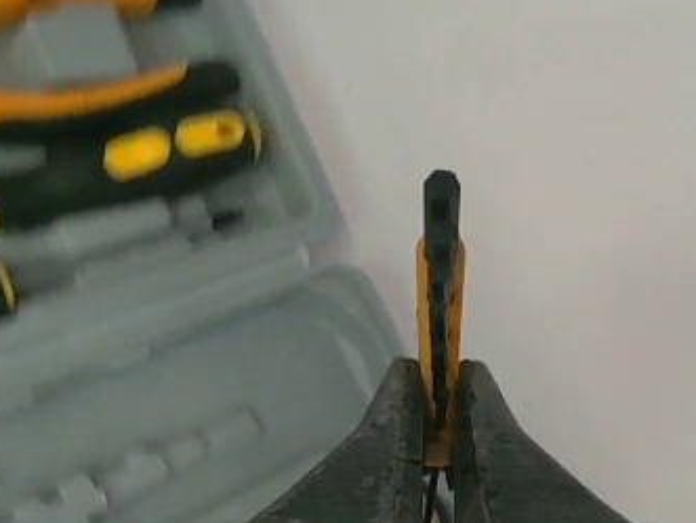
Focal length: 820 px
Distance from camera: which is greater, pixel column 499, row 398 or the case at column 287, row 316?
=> case at column 287, row 316
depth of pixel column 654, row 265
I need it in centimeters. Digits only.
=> 36.9
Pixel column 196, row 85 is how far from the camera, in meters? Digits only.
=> 0.274
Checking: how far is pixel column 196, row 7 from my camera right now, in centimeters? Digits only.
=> 30.3
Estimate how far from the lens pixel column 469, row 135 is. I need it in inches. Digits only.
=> 13.6
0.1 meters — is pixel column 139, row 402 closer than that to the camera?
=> no
